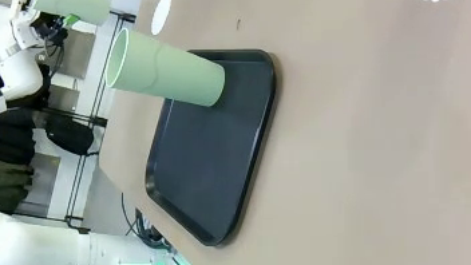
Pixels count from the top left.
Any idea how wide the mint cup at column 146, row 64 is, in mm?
Somewhere near 67 mm.

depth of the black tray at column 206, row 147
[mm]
Close to 712 mm.

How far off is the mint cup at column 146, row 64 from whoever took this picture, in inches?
Around 24.8 in.

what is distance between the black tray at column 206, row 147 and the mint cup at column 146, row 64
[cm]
Straight line: 15.6 cm.

